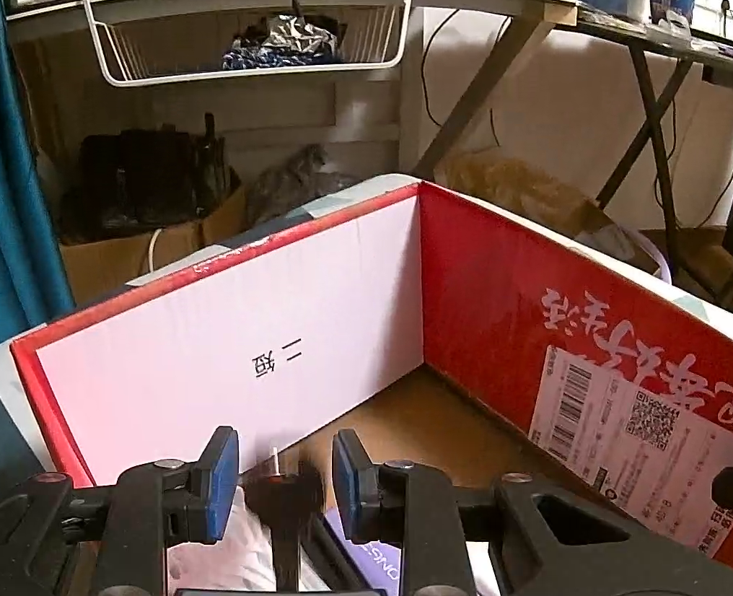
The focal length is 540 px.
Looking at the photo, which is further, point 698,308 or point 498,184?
point 498,184

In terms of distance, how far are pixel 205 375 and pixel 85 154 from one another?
2.488 ft

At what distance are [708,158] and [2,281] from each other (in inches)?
72.88

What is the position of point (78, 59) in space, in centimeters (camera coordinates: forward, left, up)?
(85.7, 53.1, 46.7)

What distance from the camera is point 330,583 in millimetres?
197

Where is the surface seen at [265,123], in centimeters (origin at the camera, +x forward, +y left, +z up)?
(108.0, 20.4, 36.8)

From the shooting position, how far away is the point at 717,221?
1.639m

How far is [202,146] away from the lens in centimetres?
91.0

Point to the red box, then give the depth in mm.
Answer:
[509,294], 268 mm

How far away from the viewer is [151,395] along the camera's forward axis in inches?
8.31

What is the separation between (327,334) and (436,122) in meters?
0.986

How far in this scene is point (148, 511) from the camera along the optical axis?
0.077 m

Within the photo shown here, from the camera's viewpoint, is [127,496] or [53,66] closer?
[127,496]

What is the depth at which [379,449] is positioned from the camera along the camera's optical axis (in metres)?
0.288

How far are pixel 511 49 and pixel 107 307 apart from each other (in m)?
0.664

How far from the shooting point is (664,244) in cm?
147.8

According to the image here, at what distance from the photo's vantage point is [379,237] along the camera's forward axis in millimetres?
279

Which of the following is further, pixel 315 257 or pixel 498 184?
pixel 498 184
